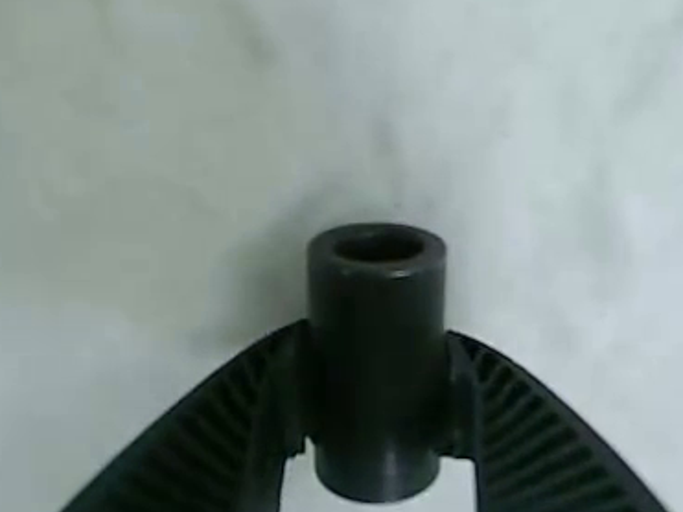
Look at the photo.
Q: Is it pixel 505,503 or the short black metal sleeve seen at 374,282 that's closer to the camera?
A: Pixel 505,503.
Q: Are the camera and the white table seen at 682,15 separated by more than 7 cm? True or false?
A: True.
